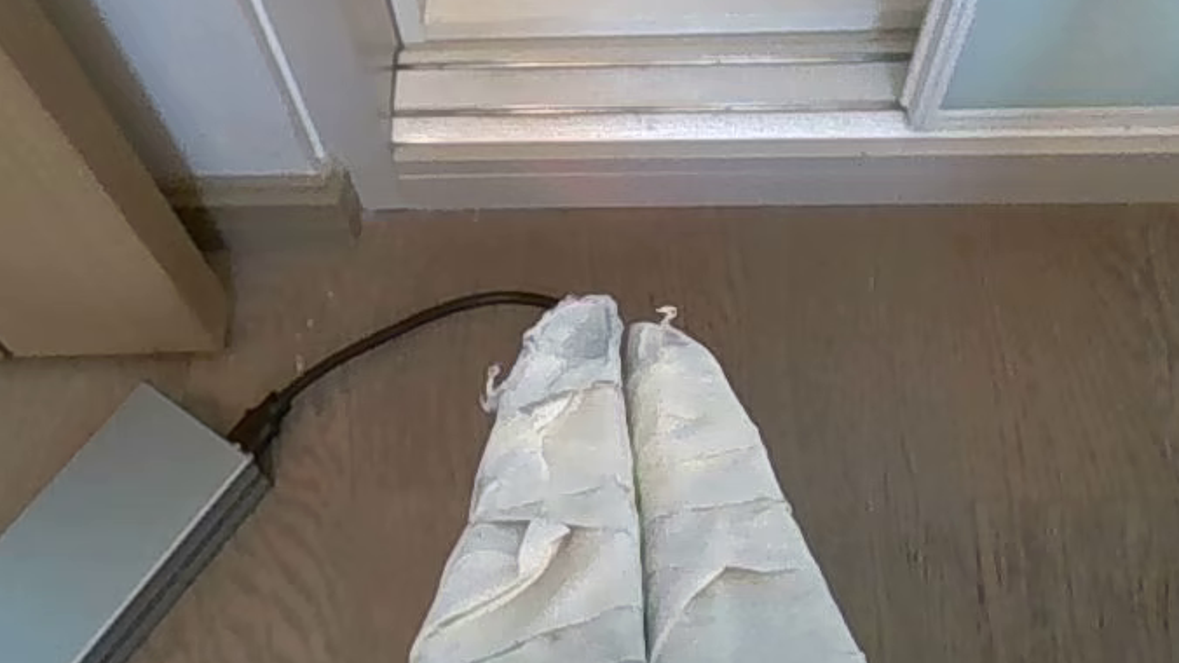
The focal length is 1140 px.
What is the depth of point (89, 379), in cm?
81.2
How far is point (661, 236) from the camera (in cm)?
82.9
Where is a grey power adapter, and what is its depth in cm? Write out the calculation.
Pixel: (72, 587)
Endpoints: (29, 504), (159, 620)
Size in pixels = sqrt((159 - 29)^2 + (620 - 504)^2) = 174 px
Physical size ≈ 10.8 cm
Distance from the camera = focal length * physical size / size in pixels = 1140 * 10.8 / 174 = 70.8 cm
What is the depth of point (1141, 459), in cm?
73.1
